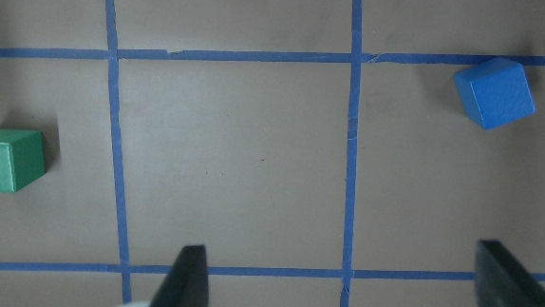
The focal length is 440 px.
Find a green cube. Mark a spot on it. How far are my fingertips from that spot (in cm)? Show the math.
Where the fingertips would meet: pixel (338, 252), depth ≈ 16.0 cm
Green cube: pixel (22, 157), depth ≈ 43.0 cm
Ahead = object depth - fingertip depth = 43.0 - 16.0 = 27.0 cm
Right of the fingertips ≈ -28.9 cm
Down from the fingertips ≈ 0.5 cm
Distance = √(ahead² + right² + down²) = √(27.0² + (-28.9)² + 0.5²) = 39.6 cm
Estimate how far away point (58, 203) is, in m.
0.47
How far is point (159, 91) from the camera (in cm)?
45.1
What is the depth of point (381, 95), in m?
0.45
